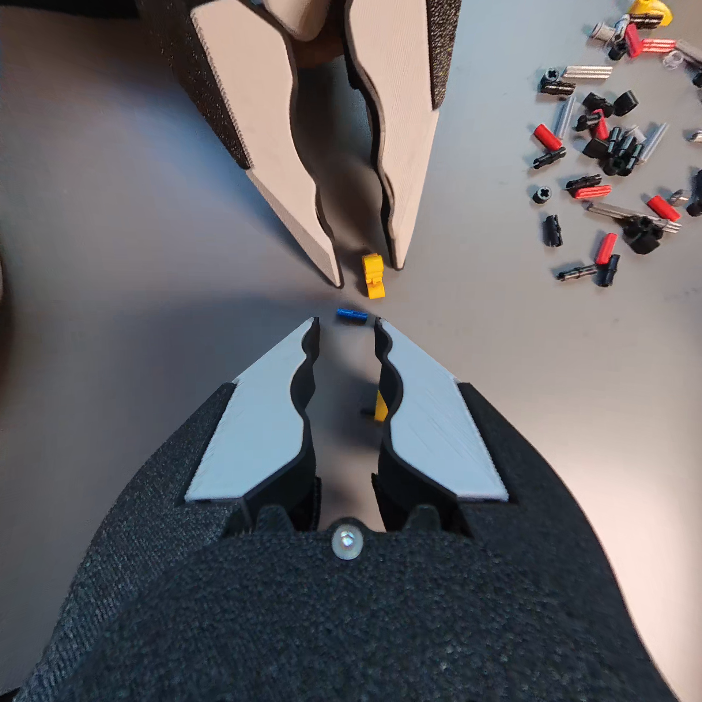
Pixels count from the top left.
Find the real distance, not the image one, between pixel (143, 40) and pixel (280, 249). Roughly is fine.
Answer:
0.15 m.
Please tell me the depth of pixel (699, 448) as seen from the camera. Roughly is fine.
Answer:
0.14 m.
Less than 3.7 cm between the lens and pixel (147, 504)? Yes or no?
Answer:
No.
